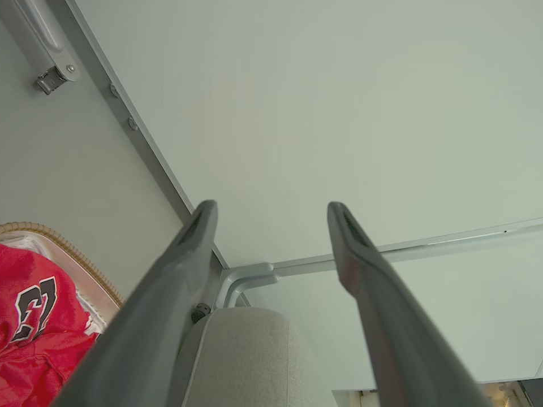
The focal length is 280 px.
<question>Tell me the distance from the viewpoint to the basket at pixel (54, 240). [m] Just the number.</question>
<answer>0.356</answer>
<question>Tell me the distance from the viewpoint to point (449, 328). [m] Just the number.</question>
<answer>1.097</answer>
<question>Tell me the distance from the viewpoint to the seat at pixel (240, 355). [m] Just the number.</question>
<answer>0.631</answer>
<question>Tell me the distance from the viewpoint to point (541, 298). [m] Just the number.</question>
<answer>0.975</answer>
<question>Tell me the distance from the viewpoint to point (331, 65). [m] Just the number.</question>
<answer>0.577</answer>
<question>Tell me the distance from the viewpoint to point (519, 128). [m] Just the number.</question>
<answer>0.613</answer>
